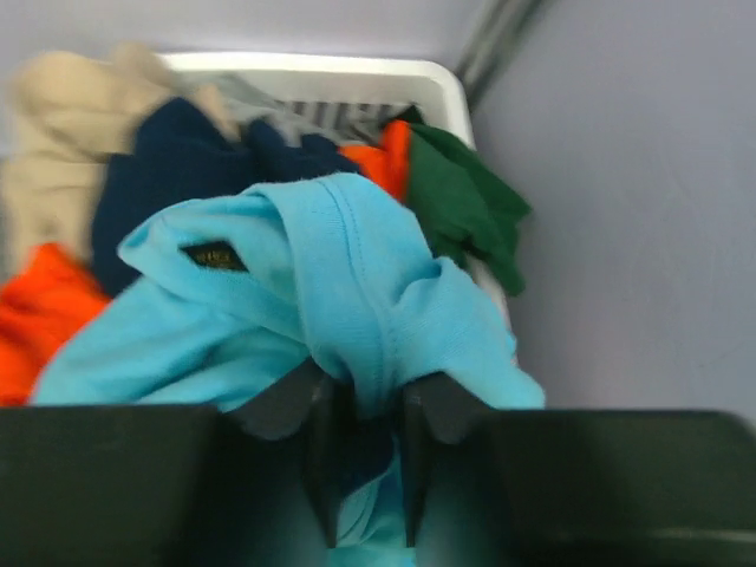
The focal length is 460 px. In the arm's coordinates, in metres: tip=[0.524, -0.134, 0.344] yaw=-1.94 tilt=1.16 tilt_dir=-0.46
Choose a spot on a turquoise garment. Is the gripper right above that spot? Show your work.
Turquoise garment: pixel (328, 277)
Spot straight below the gripper: (371, 338)
Error right in the picture ≈ -0.018 m
Error up in the picture ≈ 0.007 m
Picture right, in the arm's axes = (cos(yaw), sin(yaw)) = (cos(-1.94), sin(-1.94)) = (-0.361, -0.933)
Picture up, in the arm's axes = (-sin(yaw), cos(yaw)) = (0.933, -0.361)
Move = error right × picture right + error up × picture up = -0.018 × (-0.361, -0.933) + 0.007 × (0.933, -0.361) = (0.013, 0.014) m
Goal = tip + move = (0.524, -0.134) + (0.013, 0.014) = (0.537, -0.120) m
Distance to move = √(0.013² + 0.014²) = 0.019 m
Lined up (within 0.02 m)? 0.019 < 0.02, so yes
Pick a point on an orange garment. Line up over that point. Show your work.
Orange garment: pixel (51, 300)
Spot straight below the gripper: (371, 338)
Error right in the picture ≈ -0.165 m
Error up in the picture ≈ 0.039 m
Picture right, in the arm's axes = (cos(yaw), sin(yaw)) = (cos(-1.94), sin(-1.94)) = (-0.361, -0.933)
Picture up, in the arm's axes = (-sin(yaw), cos(yaw)) = (0.933, -0.361)
Move = error right × picture right + error up × picture up = -0.165 × (-0.361, -0.933) + 0.039 × (0.933, -0.361) = (0.096, 0.140) m
Goal = tip + move = (0.524, -0.134) + (0.096, 0.140) = (0.620, 0.006) m
Distance to move = √(0.096² + 0.140²) = 0.170 m
Lined up before moving (within 0.02 m)? 0.170 ≥ 0.02, so no
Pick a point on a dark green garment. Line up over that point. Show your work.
Dark green garment: pixel (468, 212)
Spot straight below the gripper: (371, 338)
Error right in the picture ≈ 0.092 m
Error up in the picture ≈ 0.113 m
Picture right, in the arm's axes = (cos(yaw), sin(yaw)) = (cos(-1.94), sin(-1.94)) = (-0.361, -0.933)
Picture up, in the arm's axes = (-sin(yaw), cos(yaw)) = (0.933, -0.361)
Move = error right × picture right + error up × picture up = 0.092 × (-0.361, -0.933) + 0.113 × (0.933, -0.361) = (0.072, -0.127) m
Goal = tip + move = (0.524, -0.134) + (0.072, -0.127) = (0.596, -0.261) m
Distance to move = √(0.072² + (-0.127)²) = 0.146 m
Lined up before moving (within 0.02 m)? 0.146 ≥ 0.02, so no
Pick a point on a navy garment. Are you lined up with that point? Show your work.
Navy garment: pixel (182, 160)
Spot straight below the gripper: (371, 338)
Error right in the picture ≈ -0.083 m
Error up in the picture ≈ 0.095 m
Picture right, in the arm's axes = (cos(yaw), sin(yaw)) = (cos(-1.94), sin(-1.94)) = (-0.361, -0.933)
Picture up, in the arm's axes = (-sin(yaw), cos(yaw)) = (0.933, -0.361)
Move = error right × picture right + error up × picture up = -0.083 × (-0.361, -0.933) + 0.095 × (0.933, -0.361) = (0.119, 0.043) m
Goal = tip + move = (0.524, -0.134) + (0.119, 0.043) = (0.643, -0.091) m
Distance to move = √(0.119² + 0.043²) = 0.127 m
Lined up (within 0.02 m)? 0.127 ≥ 0.02, so no
